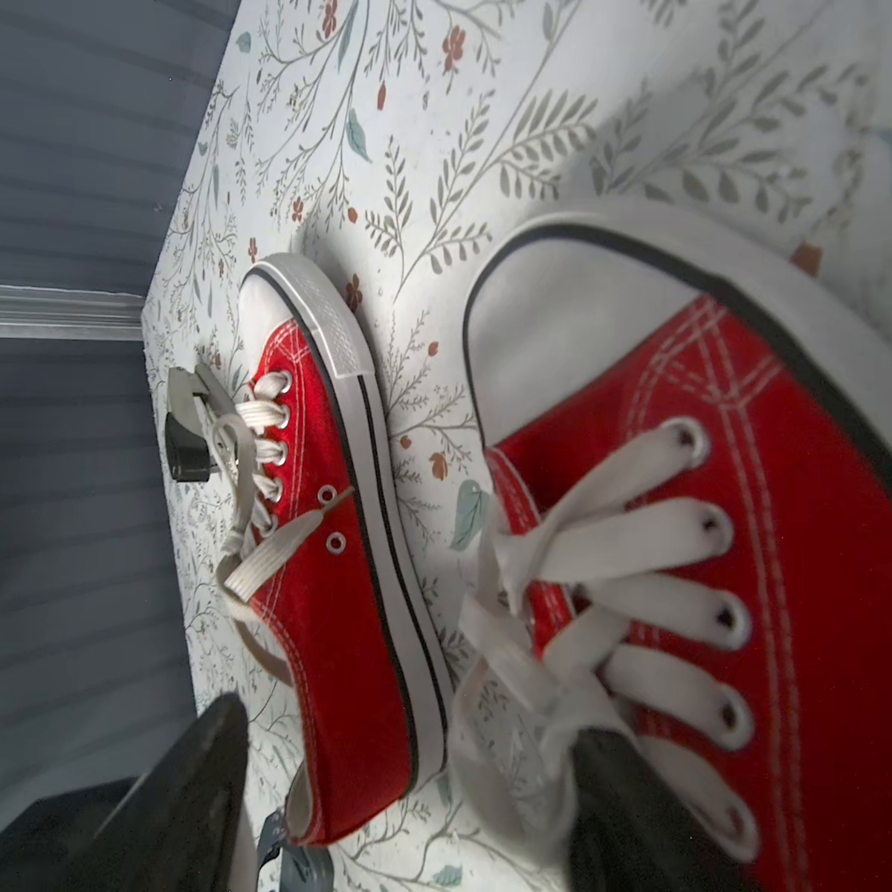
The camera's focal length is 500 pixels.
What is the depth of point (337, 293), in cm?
24.7
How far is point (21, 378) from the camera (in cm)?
63.9
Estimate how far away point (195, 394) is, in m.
0.432
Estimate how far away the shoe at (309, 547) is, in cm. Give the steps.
Actual size ≈ 8.2 cm
Edge pixels: (217, 570), (400, 525)
Apparent size = √((400 − 217)² + (570 − 525)²) = 188 px
Depth = focal length × actual size / apparent size = 500 × 8.2 / 188 = 21.8 cm
